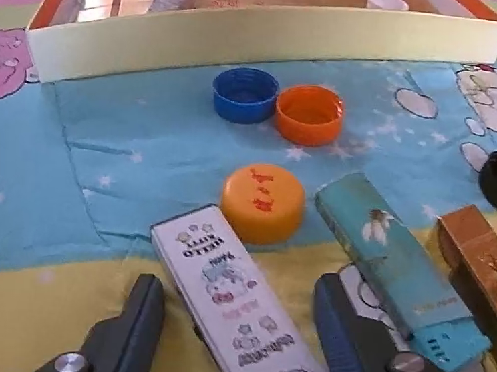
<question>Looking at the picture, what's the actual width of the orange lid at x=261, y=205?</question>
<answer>~0.028 m</answer>
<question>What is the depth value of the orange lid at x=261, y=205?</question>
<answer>~0.136 m</answer>
